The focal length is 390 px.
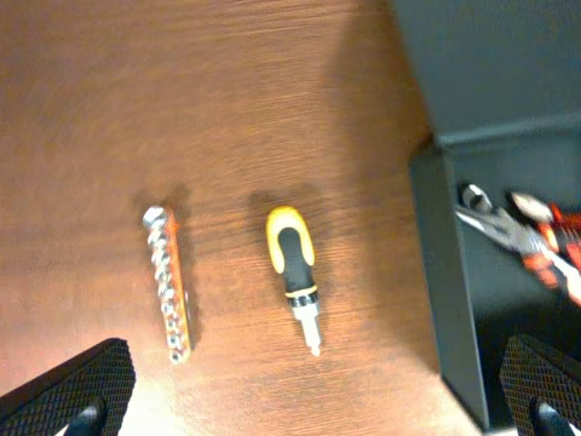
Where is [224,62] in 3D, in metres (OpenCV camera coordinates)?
(-0.052, -0.124, 0.317)

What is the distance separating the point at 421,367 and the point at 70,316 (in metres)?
0.289

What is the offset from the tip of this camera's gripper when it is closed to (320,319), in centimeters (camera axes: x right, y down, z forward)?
(1.8, 4.8, 22.4)

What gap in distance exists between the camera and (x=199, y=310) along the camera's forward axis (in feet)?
1.065

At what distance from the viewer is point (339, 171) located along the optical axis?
31.3 cm

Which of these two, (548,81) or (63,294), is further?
(63,294)

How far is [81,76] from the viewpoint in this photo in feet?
1.065

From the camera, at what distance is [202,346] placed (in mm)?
326

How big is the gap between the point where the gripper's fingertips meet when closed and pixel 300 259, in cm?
19.5

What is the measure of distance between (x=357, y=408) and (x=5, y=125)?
1.198 ft

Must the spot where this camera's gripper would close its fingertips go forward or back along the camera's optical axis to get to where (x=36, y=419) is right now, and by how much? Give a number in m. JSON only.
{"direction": "back", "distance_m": 0.027}

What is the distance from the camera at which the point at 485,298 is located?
1.007ft

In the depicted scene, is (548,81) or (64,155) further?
(64,155)

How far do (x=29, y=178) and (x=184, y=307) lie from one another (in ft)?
0.529

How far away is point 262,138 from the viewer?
12.47 inches

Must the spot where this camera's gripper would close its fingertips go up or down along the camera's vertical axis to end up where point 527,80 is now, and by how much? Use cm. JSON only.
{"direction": "up", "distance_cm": 12.0}

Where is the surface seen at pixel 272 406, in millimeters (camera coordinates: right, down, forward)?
(-14, 155, 324)

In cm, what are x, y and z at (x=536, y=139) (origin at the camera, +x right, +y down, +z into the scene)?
(19.9, -6.3, 30.1)

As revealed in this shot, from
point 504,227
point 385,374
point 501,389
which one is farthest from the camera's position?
point 385,374

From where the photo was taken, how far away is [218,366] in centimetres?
32.5

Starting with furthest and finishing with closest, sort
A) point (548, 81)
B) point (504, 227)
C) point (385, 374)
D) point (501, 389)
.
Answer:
point (385, 374), point (504, 227), point (501, 389), point (548, 81)

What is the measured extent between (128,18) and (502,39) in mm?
281

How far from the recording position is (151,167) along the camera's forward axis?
0.323m

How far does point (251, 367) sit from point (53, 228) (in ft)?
0.640

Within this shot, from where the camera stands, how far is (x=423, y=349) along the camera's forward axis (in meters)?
0.314

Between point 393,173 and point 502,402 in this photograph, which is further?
point 393,173

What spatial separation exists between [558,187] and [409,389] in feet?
0.672
